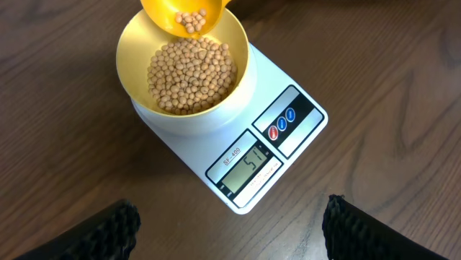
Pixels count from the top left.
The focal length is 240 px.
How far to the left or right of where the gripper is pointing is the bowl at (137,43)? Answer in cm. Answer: left by 9.2
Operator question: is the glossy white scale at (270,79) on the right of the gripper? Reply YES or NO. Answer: YES.
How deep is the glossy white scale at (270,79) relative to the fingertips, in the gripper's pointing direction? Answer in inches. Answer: 7.8
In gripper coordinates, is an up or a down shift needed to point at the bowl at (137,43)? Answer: up
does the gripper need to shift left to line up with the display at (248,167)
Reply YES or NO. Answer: NO.
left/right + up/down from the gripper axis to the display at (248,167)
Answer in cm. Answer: right by 1.8 / down by 7.3
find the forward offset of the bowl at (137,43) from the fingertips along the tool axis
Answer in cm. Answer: 17.0
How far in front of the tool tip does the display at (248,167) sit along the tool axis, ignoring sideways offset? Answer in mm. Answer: 136
